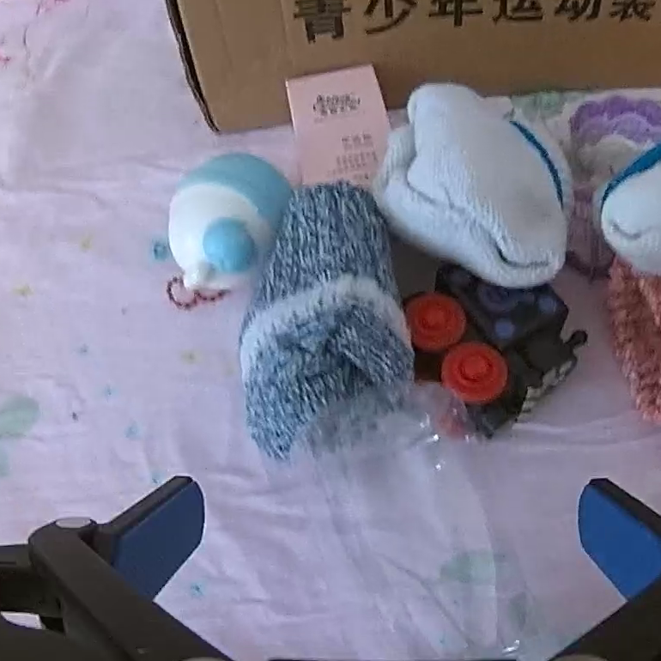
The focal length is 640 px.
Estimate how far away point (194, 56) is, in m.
0.243
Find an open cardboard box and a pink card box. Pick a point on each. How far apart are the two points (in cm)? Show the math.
Open cardboard box: pixel (486, 7), depth ≈ 24.3 cm
Pink card box: pixel (337, 123), depth ≈ 24.0 cm
Offset in the image plane ≈ 8.2 cm
Depth offset = 24.3 − 24.0 = 0.3 cm
Straight-line distance = √(offset in the image plane² + depth offset²) = √(8.2² + 0.3²) = 8.2 cm
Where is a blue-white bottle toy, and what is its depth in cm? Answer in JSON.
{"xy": [224, 213], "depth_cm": 20.4}
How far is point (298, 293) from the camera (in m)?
0.177
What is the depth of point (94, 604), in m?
0.070
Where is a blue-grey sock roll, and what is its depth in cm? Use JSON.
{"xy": [323, 316], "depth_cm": 16.8}
